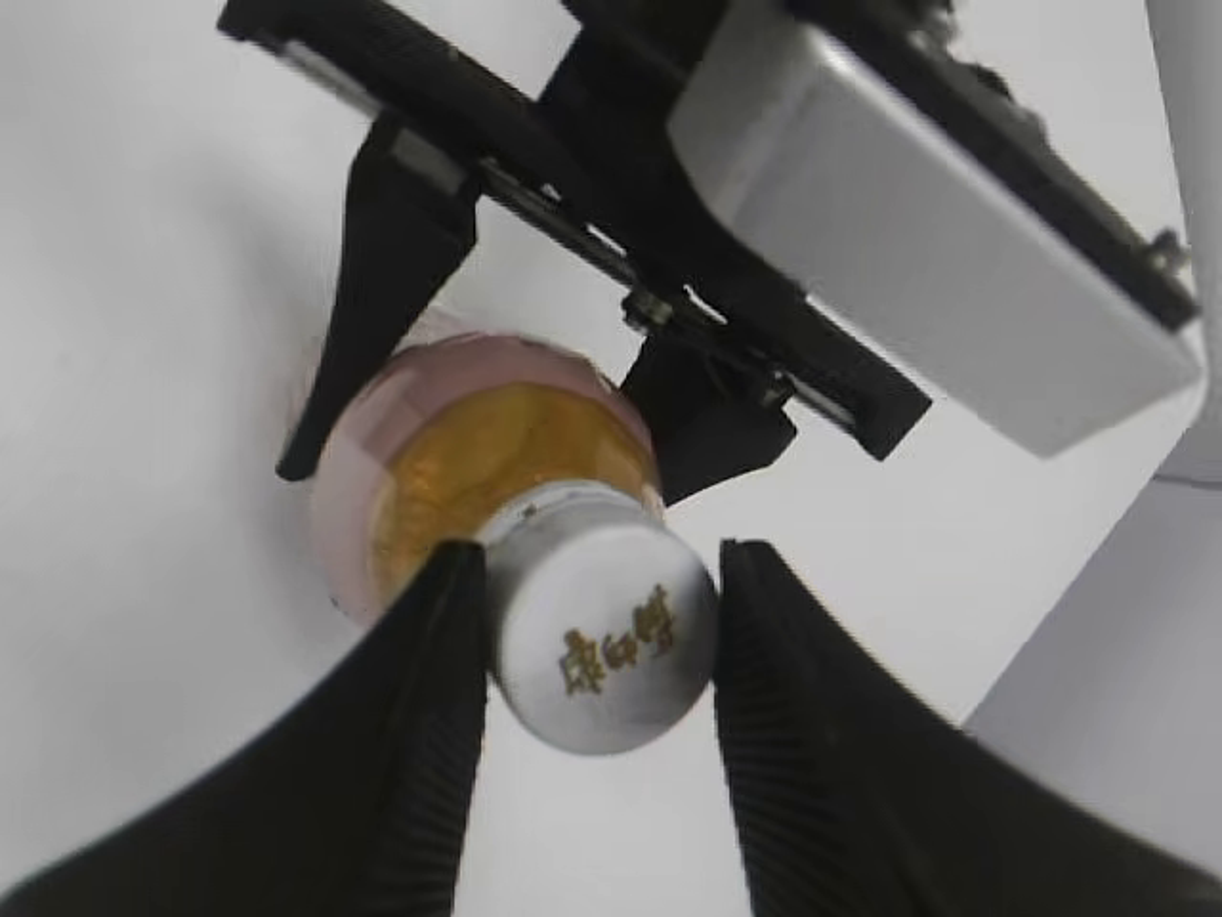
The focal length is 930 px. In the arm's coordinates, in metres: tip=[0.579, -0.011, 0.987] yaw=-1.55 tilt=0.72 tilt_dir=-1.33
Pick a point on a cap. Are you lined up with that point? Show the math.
Cap: pixel (604, 640)
Going straight down, the gripper lands at: (606, 620)
Offset right in the image ≈ -0.002 m
Offset up in the image ≈ 0.000 m
Image right, in the arm's axes = (cos(yaw), sin(yaw)) = (cos(-1.55), sin(-1.55)) = (0.021, -1.000)
Image up, in the arm's axes = (-sin(yaw), cos(yaw)) = (1.000, 0.021)
Move = offset right × image right + offset up × image up = -0.002 × (0.021, -1.000) + 0.000 × (1.000, 0.021) = (0.000, 0.002) m
New position = tip + move = (0.579, -0.011) + (0.000, 0.002) = (0.579, -0.009) m
Distance to move = √(0.000² + 0.002²) = 0.002 m
Lined up (within 0.02 m)? 0.002 < 0.02, so yes
